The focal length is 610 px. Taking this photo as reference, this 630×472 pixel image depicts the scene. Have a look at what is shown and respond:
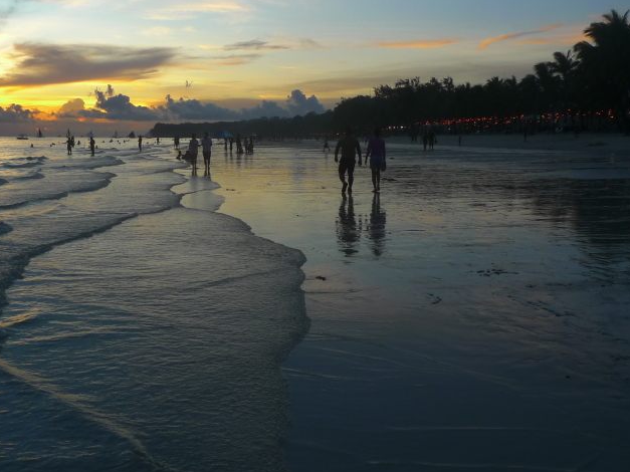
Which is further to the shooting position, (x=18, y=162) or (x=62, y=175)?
(x=18, y=162)

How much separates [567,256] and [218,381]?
247 inches

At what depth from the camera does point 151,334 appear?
5.84m

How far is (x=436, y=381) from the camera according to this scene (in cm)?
474

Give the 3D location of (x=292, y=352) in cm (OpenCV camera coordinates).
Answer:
(-20, 101, 535)

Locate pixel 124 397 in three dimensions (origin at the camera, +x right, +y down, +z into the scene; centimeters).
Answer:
(-141, 118, 444)

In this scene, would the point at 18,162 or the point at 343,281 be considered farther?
the point at 18,162

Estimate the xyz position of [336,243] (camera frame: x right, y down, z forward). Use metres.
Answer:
(0.34, 0.12, 10.54)

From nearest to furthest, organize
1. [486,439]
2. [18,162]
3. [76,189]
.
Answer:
[486,439], [76,189], [18,162]

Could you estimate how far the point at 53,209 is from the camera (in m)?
17.2

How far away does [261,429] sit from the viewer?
3949mm

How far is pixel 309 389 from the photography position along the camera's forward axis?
460 centimetres

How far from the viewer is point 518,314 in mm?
6349

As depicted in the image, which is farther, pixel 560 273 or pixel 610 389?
pixel 560 273

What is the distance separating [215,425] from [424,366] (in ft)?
6.01

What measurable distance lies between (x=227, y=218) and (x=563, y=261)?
759 centimetres

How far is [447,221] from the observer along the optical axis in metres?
13.0

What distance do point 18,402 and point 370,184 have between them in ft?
62.8

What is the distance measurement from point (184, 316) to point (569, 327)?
12.2ft

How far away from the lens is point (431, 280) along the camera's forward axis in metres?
7.83

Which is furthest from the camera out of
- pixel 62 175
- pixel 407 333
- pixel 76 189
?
pixel 62 175

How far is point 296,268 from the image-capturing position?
28.4 ft

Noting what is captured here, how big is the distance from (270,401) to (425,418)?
1.05m
